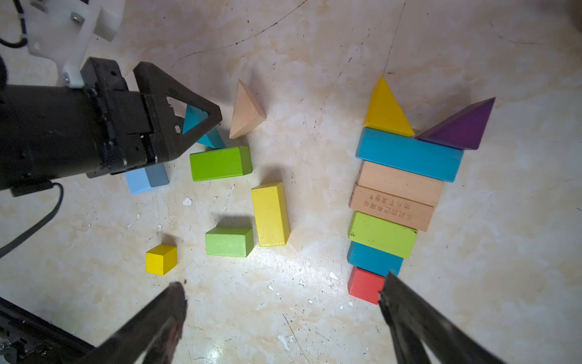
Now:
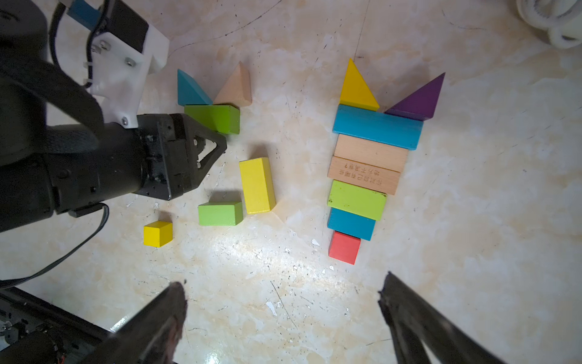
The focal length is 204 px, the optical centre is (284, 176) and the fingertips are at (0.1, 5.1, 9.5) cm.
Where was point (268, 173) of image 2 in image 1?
[283, 201]
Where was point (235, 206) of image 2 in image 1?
[246, 235]
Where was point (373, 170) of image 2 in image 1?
[403, 202]
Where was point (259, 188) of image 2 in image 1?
[273, 218]
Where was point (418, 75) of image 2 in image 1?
[457, 96]
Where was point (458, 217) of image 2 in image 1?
[497, 256]
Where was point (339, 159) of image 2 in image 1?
[363, 188]
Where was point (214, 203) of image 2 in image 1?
[223, 231]
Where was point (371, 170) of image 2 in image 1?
[400, 202]
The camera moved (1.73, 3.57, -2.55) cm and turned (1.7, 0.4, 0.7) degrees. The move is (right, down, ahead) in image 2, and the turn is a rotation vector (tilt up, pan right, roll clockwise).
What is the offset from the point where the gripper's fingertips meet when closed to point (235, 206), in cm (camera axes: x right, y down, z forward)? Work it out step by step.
Match in image 1: (246, 235)
Lens distortion: small
With the camera's turn undone = (246, 235) rotated by (-1.7, -0.4, -0.7) degrees = (245, 242)
Parallax in y = 242 - 206 = 36 px
Pixels from centre = 242 - 176 = 66 px
Depth = (focal length * move down - pixels from centre * move ahead) / parallax = (204 * 3.57 - 66 * (-2.55)) / 36 = (728.28 - (-168.3)) / 36 = 896.58 / 36 = 24.9 cm
Right of the camera: about -5.9 cm
Down from the camera: about 3.4 cm
From the fingertips = (right, down, depth) - fingertips = (-5.9, 3.4, 24.9) - (0.1, 5.1, 9.5) = (-6.0, -1.7, 15.4) cm
If I closed now, would that point be between the fingertips? no
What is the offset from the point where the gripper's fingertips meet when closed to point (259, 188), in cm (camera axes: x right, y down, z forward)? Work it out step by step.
Match in image 1: (273, 218)
Lens distortion: small
With the camera's turn undone = (273, 218) rotated by (-1.7, -0.4, -0.7) degrees = (272, 225)
Parallax in y = 225 - 188 = 37 px
Pixels from centre = 225 - 176 = 49 px
Depth = (focal length * move down - pixels from centre * move ahead) / parallax = (204 * 3.57 - 49 * (-2.55)) / 37 = (728.28 - (-124.95)) / 37 = 853.23 / 37 = 23.1 cm
Right of the camera = (x - centre x) * depth / focal length = (259 - 284) * 23.1 / 204 = -2.8 cm
Down from the camera = (y - centre y) * depth / focal length = (188 - 176) * 23.1 / 204 = 1.4 cm
From the fingertips = (right, down, depth) - fingertips = (-2.8, 1.4, 23.1) - (0.1, 5.1, 9.5) = (-2.9, -3.7, 13.6) cm
If I closed now, would that point be between the fingertips? no
